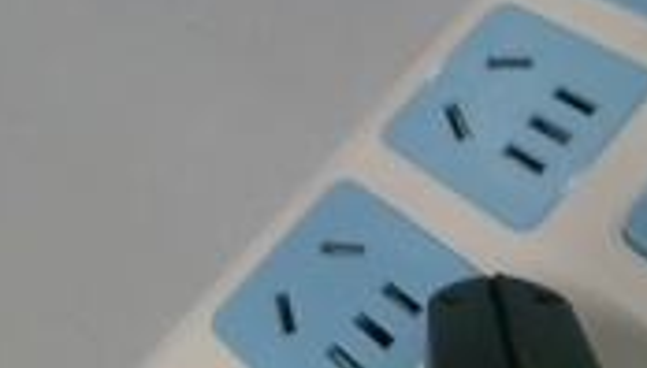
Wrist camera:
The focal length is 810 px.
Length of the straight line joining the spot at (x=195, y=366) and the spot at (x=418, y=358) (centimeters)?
As the crow flies, the spot at (x=195, y=366) to the spot at (x=418, y=358) is 3.8 centimeters.

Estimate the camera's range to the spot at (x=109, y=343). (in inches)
The spot at (x=109, y=343) appears at a camera distance of 7.0 inches.

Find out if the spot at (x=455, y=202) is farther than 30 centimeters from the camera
No.

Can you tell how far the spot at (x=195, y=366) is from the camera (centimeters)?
The distance from the camera to the spot at (x=195, y=366) is 13.0 centimeters.

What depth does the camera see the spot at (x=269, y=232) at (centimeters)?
In this image, the depth of the spot at (x=269, y=232) is roughly 13.8 centimeters.

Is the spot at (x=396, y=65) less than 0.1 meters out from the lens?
No.

